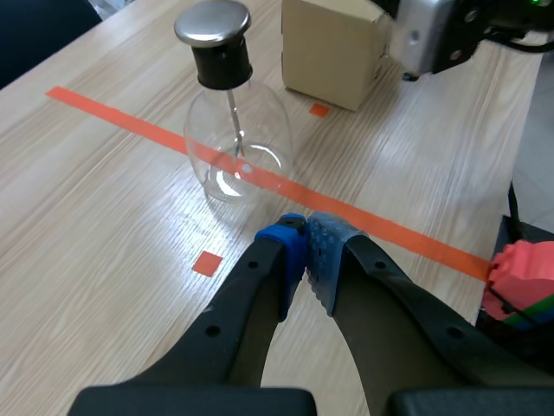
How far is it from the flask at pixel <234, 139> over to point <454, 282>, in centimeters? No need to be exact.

21

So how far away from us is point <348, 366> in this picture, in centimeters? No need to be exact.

24

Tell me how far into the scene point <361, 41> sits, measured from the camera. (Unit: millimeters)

318

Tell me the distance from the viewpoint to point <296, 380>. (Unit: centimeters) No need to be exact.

24

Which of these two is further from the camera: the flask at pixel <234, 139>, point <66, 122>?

point <66, 122>

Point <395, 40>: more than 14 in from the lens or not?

nope

